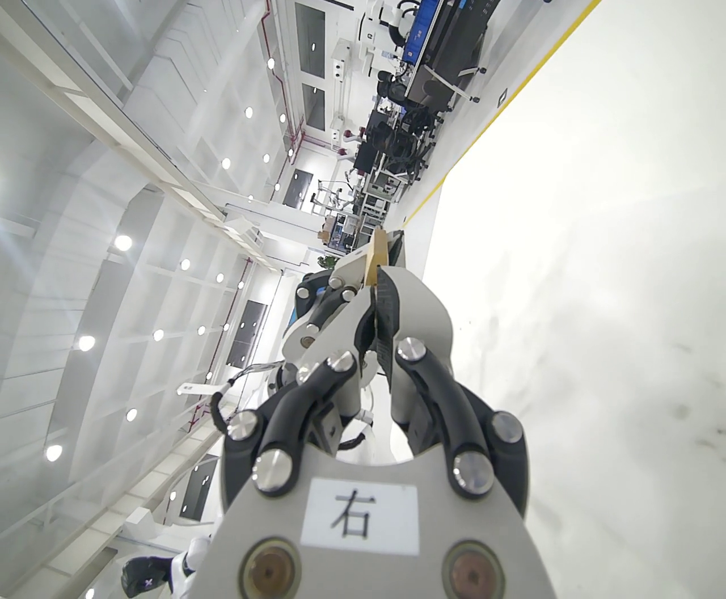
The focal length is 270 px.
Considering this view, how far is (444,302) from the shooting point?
1.413 ft

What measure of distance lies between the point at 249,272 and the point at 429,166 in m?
5.103

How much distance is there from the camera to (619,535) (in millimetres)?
125

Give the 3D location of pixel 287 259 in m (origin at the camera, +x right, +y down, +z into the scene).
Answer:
(-2.068, -0.679, 7.070)

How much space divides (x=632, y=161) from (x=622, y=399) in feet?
0.527

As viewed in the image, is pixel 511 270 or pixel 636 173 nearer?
pixel 636 173

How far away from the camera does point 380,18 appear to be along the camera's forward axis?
10.448 feet

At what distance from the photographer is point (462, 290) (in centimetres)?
38.4

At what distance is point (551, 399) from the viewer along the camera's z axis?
19.7 cm

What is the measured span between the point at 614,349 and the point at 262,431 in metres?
0.202

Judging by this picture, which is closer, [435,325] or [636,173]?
[435,325]

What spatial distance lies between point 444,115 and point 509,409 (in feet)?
15.693

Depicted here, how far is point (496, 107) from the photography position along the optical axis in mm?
2255

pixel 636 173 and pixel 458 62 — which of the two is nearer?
pixel 636 173

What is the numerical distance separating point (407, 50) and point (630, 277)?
336.6cm

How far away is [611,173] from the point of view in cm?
19.5

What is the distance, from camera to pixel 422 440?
0.078m

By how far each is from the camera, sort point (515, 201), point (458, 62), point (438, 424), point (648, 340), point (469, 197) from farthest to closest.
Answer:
1. point (458, 62)
2. point (469, 197)
3. point (515, 201)
4. point (648, 340)
5. point (438, 424)

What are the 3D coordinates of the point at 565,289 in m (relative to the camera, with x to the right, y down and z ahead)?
(0.157, 0.003, 0.211)

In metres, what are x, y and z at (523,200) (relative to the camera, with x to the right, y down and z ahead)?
(0.173, -0.094, 0.298)

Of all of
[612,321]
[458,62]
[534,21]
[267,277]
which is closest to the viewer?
[612,321]

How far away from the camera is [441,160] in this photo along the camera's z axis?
11.583ft

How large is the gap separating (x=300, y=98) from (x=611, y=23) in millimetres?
8088
